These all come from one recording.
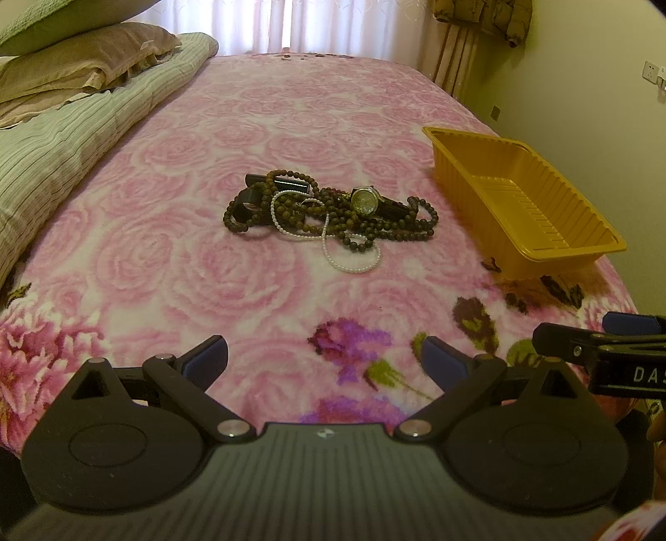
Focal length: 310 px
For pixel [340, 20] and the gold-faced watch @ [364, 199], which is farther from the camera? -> pixel [340, 20]
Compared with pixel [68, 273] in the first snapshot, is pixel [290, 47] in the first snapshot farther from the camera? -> yes
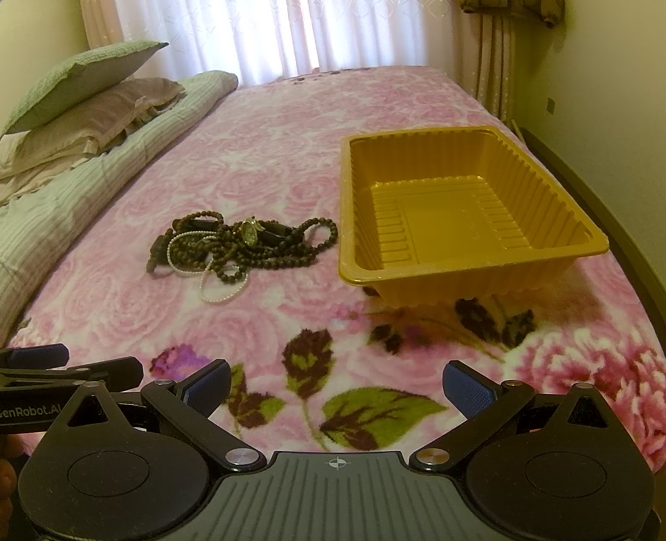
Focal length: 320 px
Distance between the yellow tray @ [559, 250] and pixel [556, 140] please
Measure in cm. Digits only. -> 186.3
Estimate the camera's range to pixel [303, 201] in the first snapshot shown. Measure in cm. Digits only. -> 32.6
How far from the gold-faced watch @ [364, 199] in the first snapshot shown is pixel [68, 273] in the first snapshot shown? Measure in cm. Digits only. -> 32.7
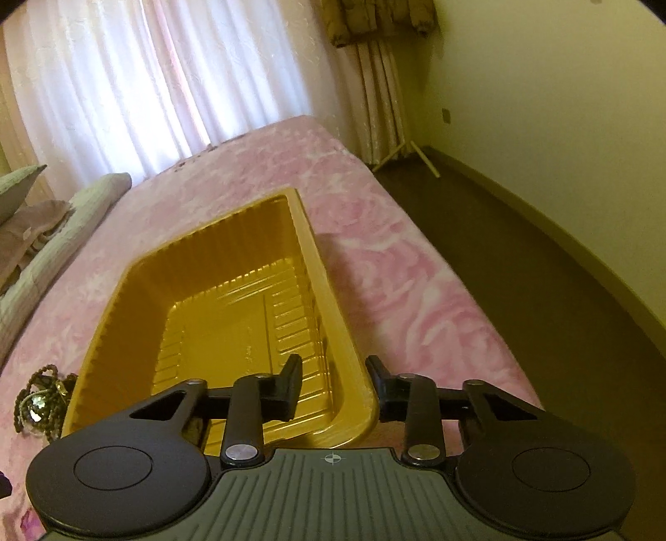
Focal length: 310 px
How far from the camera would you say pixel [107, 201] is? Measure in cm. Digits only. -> 93.0
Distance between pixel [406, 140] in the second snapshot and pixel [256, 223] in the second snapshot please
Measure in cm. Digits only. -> 20.7
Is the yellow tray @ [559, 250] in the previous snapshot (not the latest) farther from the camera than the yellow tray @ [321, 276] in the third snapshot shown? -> yes
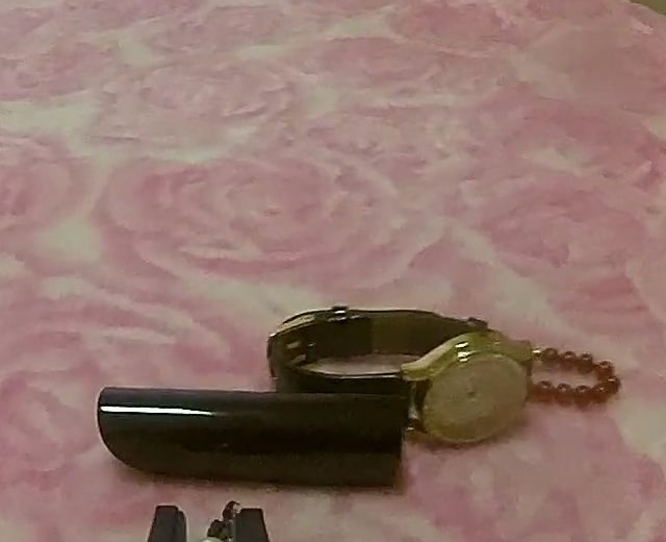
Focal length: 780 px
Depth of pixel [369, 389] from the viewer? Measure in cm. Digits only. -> 19.7
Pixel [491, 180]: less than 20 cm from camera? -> no
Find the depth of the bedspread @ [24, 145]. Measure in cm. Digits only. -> 36.1
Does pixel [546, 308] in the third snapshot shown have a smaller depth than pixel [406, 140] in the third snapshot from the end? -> no
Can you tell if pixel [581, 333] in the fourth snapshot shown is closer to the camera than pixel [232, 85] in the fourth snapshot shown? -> yes
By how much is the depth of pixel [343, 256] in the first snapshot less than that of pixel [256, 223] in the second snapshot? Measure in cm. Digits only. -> 4.9
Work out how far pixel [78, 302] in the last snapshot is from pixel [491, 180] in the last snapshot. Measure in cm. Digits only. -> 19.2
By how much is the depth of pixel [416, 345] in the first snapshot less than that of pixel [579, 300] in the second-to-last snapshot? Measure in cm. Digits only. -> 62.8
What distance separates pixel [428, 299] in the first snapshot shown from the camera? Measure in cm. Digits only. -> 26.3
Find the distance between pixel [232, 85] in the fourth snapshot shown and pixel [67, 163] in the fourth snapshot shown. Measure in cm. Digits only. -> 13.0
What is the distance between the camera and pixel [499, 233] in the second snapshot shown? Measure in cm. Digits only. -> 30.8
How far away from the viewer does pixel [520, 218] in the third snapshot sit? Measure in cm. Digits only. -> 125.2
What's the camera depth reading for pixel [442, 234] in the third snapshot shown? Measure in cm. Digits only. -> 130.4
